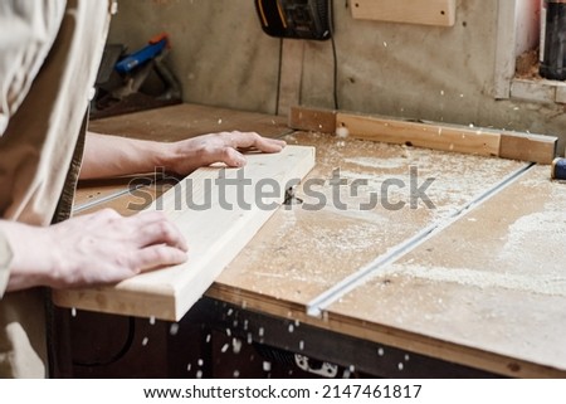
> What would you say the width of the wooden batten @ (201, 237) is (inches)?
My estimate is 5.3 in.
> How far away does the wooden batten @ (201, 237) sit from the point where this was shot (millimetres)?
I'd say 1786 mm.
